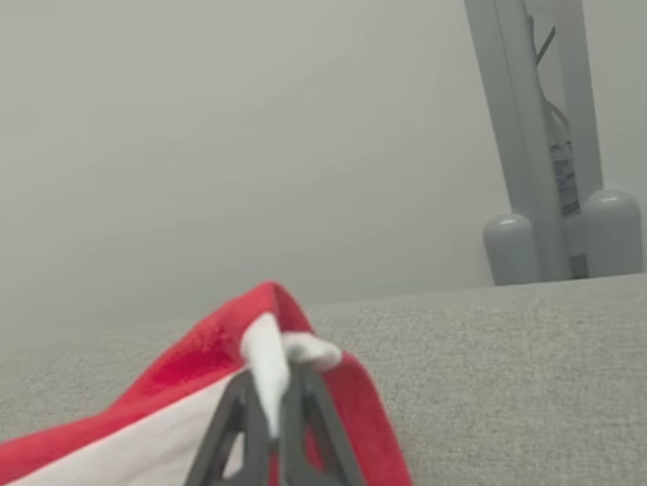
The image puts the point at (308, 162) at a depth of 564 mm.
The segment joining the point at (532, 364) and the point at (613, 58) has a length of 310 mm.
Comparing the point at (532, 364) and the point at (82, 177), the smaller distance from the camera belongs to the point at (532, 364).
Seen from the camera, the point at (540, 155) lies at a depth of 515 mm.
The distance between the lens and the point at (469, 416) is 221 mm.
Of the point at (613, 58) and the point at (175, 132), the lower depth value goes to the point at (613, 58).
